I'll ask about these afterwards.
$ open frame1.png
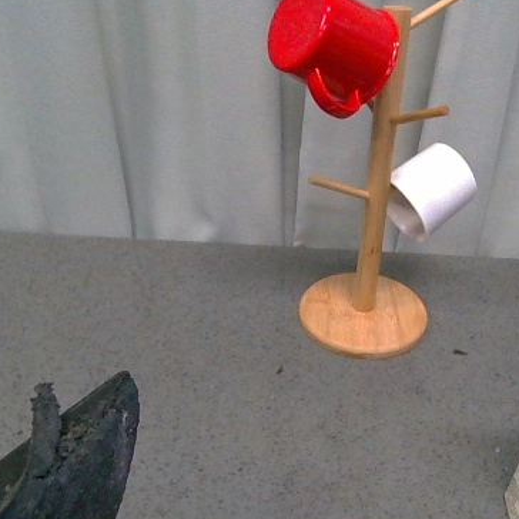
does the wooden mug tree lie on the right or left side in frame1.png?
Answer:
right
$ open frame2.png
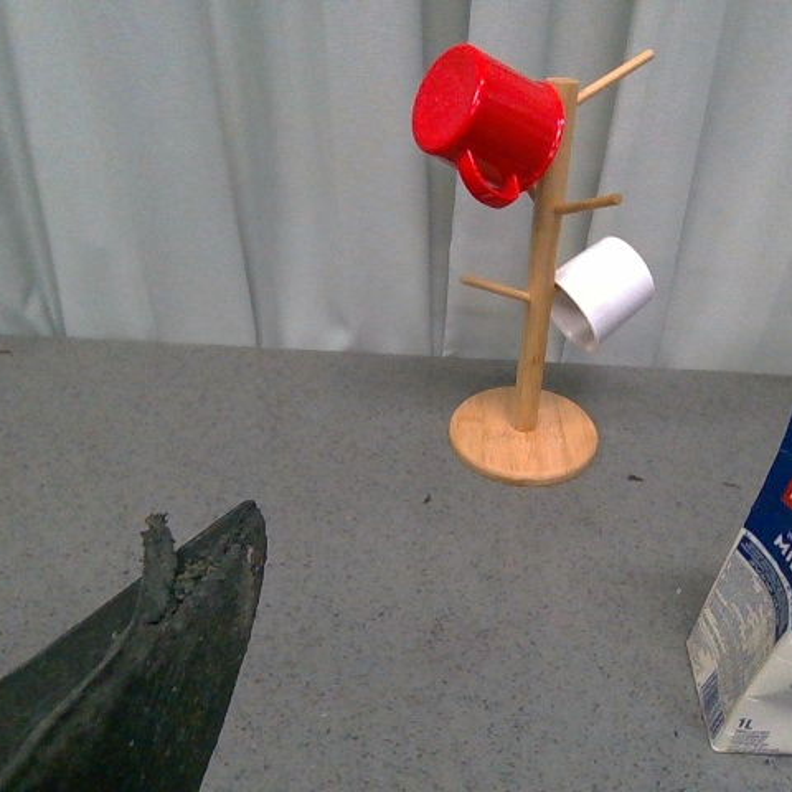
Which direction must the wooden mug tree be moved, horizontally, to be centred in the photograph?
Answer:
left
